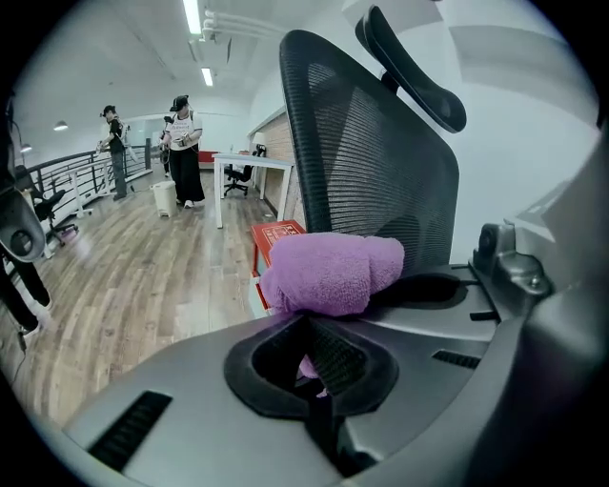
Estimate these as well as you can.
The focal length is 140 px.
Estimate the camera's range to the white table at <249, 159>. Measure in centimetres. 129.0 cm
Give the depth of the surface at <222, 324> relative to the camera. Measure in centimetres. 73.0 cm
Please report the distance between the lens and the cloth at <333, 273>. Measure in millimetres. 98 mm
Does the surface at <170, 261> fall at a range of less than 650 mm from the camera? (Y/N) N
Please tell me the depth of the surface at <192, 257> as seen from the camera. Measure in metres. 1.121 m
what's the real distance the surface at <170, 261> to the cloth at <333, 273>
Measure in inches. 59.5 in
